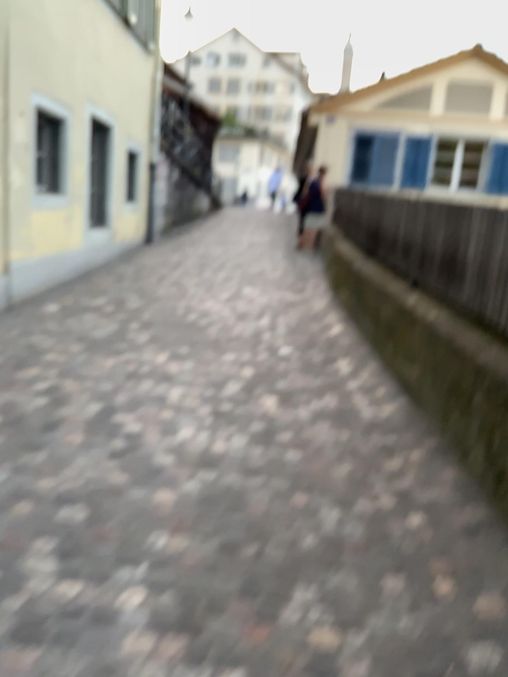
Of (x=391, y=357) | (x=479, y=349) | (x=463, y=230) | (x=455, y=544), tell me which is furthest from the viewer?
(x=391, y=357)

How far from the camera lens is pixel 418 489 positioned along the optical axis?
269 cm

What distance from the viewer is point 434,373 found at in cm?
332

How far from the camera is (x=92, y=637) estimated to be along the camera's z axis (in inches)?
66.9

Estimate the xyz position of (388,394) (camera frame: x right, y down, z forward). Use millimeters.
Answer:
(917, 425, 3867)

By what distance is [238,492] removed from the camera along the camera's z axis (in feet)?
8.43

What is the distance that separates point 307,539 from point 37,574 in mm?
1007

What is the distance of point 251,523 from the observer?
2.35 m

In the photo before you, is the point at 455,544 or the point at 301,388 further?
the point at 301,388

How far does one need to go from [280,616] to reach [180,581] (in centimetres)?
36

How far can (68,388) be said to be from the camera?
348 cm

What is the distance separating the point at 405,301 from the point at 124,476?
7.26ft

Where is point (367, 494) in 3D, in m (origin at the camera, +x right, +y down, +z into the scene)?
(0.53, 0.76, 2.65)

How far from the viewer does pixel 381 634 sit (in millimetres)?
1836

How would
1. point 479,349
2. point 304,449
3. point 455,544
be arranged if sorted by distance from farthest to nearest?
point 304,449, point 479,349, point 455,544

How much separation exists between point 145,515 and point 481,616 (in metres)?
1.28

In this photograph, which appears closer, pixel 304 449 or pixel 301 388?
pixel 304 449

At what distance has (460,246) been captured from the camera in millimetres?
3314

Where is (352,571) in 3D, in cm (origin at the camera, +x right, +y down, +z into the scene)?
(37, 89, 213)

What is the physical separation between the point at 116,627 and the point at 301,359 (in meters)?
3.01

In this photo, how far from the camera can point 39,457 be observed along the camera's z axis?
2.66 metres

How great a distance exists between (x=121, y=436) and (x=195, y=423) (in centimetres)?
45

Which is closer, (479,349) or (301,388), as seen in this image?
(479,349)
